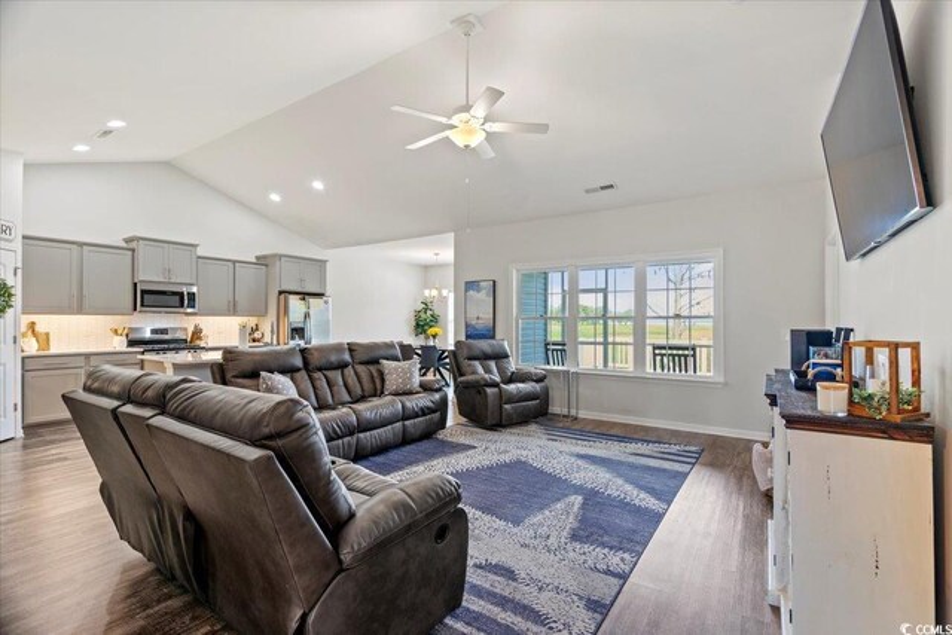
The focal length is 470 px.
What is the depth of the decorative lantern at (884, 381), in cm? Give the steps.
Opposite edges: (843, 381), (921, 381)
Physical size ~ 24.3 cm
Size in pixels = 921 - 843 = 78 px
Distance from the camera = focal length * physical size / size in pixels = 470 * 24.3 / 78 = 146.4 cm
